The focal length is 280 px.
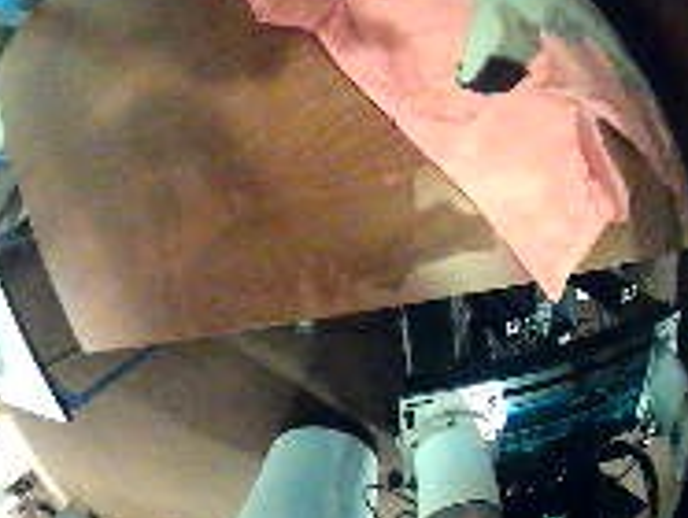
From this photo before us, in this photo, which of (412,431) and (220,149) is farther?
(412,431)

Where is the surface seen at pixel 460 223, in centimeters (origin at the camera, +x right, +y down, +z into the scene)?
(9.7, -3.1, 24.1)

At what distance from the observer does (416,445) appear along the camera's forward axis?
0.322m

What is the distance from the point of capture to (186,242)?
0.255 meters

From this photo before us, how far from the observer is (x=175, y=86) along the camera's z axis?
8.81 inches

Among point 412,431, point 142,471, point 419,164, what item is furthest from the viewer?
point 142,471

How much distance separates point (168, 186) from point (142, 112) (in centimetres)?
9.0

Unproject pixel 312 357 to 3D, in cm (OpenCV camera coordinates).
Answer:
(-11.0, 39.4, 109.8)

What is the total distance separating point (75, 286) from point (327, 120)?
1.315 feet

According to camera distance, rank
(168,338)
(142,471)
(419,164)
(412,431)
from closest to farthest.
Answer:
(419,164)
(168,338)
(412,431)
(142,471)

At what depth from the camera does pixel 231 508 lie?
1.450 metres

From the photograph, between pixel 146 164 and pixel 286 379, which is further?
pixel 286 379

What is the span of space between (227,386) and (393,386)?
2.560 ft

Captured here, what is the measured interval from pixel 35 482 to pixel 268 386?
24.719 ft

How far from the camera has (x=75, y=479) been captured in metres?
1.838

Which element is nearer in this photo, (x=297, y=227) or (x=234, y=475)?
(x=297, y=227)

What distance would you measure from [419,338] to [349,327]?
36.2 centimetres

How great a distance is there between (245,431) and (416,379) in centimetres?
129.3

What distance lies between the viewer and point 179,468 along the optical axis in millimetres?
1401

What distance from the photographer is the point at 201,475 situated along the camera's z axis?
138.8 centimetres

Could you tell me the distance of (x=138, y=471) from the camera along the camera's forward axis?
150.1 cm

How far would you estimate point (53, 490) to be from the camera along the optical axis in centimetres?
216.4

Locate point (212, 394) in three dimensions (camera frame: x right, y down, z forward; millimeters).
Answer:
(-636, 697, 1200)
